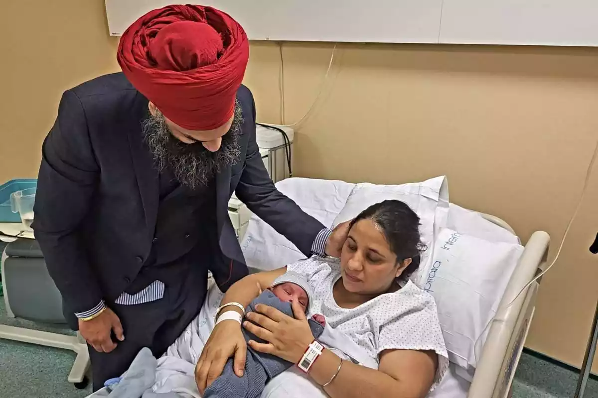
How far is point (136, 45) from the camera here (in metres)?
0.96

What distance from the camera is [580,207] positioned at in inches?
65.2

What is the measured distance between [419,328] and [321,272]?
1.17ft

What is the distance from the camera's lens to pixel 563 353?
1885 millimetres

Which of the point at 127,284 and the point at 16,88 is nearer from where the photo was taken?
the point at 127,284

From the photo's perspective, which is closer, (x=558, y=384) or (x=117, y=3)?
(x=558, y=384)

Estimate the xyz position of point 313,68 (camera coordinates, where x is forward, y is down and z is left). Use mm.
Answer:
(2051, -572, -62)

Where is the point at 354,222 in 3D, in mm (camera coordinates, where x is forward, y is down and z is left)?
(1349, 67, -158)

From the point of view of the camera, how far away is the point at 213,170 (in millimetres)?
1196

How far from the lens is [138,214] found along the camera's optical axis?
1.19 m

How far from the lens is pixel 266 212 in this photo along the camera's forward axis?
149cm

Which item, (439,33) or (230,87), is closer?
(230,87)

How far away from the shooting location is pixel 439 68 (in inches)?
69.6

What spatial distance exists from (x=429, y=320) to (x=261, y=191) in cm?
62

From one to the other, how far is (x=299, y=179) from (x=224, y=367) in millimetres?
1031

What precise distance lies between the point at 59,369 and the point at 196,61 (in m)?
1.68

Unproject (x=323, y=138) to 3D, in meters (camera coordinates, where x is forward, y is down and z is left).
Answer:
(2.14, -0.28, -0.11)

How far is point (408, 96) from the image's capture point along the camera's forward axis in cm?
186

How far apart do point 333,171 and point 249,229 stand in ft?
1.75

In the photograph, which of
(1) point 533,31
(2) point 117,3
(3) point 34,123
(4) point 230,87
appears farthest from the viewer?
(3) point 34,123

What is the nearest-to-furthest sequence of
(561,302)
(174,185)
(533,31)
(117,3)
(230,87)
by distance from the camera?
(230,87)
(174,185)
(533,31)
(561,302)
(117,3)

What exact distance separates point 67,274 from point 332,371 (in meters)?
0.71

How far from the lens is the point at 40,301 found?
2.05 metres
